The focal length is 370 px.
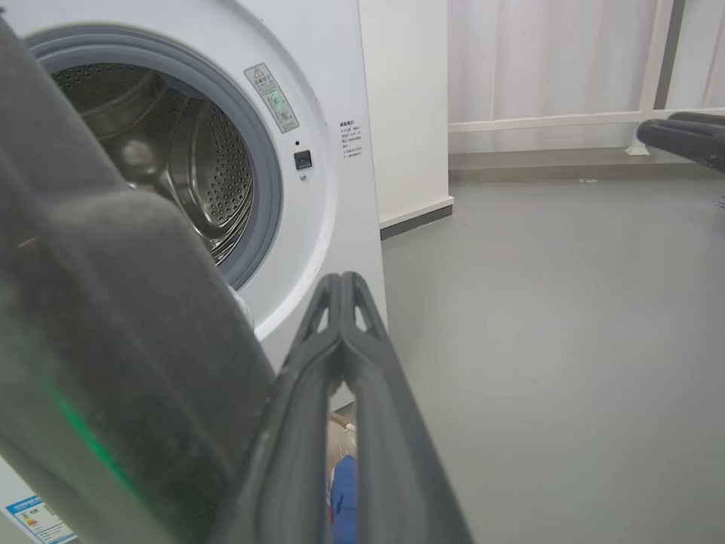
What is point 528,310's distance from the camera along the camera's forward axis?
2.950 ft

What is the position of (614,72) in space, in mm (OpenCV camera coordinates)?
(966, -766, 1398)

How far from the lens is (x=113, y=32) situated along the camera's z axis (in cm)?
33.6

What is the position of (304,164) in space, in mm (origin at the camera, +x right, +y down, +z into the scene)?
(-76, -141, 479)

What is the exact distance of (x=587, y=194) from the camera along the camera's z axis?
1.407 m

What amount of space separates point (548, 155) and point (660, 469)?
4.730 feet

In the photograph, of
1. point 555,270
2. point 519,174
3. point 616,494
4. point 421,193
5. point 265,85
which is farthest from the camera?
point 519,174

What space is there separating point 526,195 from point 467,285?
26.50 inches

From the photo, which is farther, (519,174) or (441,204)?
(519,174)

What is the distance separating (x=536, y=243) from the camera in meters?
1.152

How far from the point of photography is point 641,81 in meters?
1.371

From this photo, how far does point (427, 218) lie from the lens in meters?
1.352

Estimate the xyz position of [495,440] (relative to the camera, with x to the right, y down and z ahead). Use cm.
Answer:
(22.2, 28.3, 63.2)

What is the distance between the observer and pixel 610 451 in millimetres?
589

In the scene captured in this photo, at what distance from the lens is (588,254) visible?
1066 millimetres

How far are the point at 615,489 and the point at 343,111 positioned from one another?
2.142ft

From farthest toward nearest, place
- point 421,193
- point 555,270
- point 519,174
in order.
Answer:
1. point 519,174
2. point 421,193
3. point 555,270

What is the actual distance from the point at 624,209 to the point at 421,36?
2.884 ft

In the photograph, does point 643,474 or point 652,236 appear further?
point 652,236

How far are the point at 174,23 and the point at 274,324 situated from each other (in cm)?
38.3

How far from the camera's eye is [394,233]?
4.336 ft

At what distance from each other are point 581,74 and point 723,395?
1279 mm
